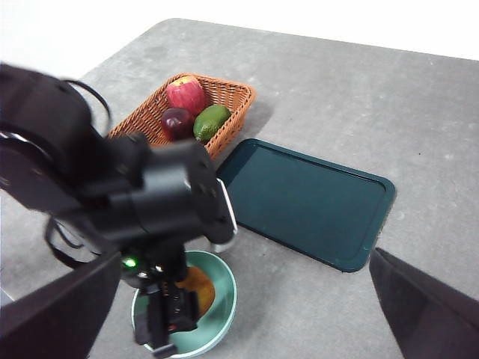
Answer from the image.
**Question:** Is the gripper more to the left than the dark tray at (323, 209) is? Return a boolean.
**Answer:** True

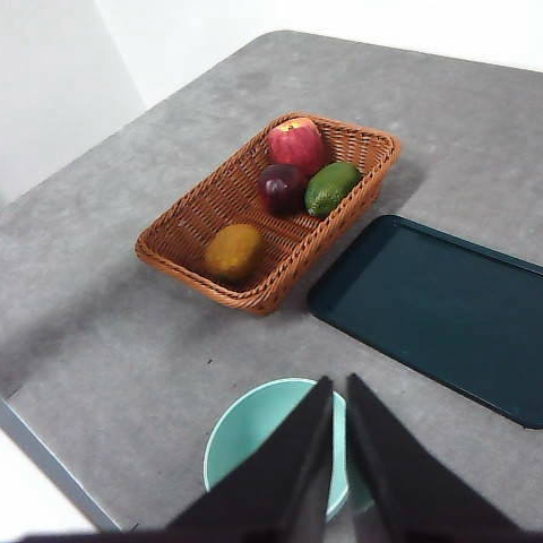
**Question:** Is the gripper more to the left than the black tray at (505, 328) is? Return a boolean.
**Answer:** True

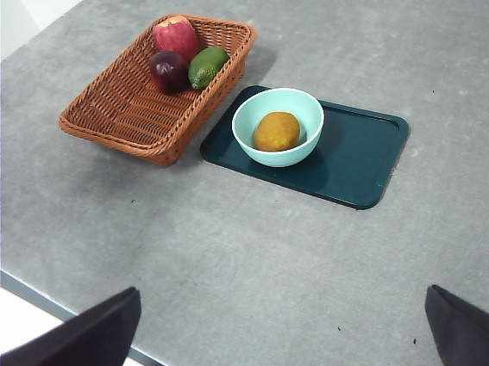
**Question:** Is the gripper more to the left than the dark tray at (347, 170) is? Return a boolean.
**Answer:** True

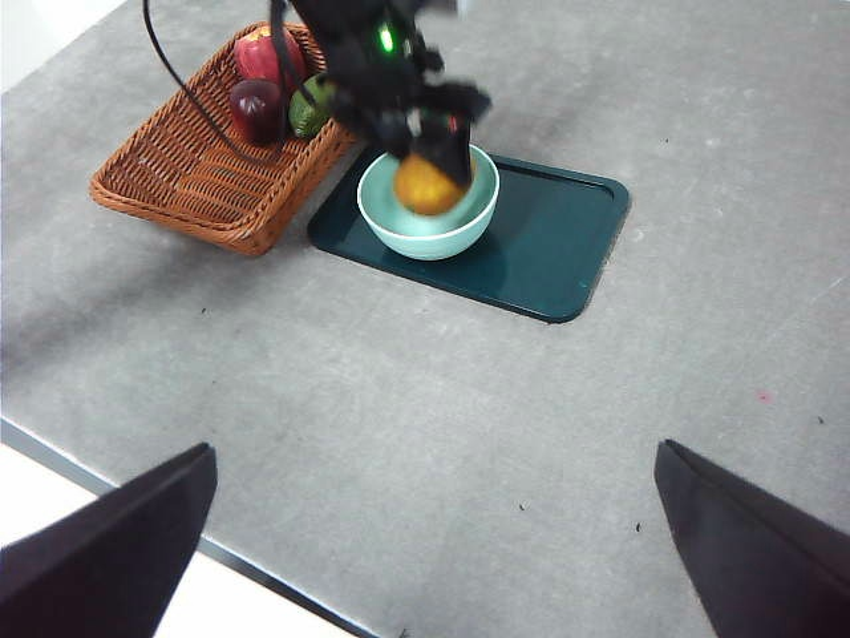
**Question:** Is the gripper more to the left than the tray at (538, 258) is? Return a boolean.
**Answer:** True

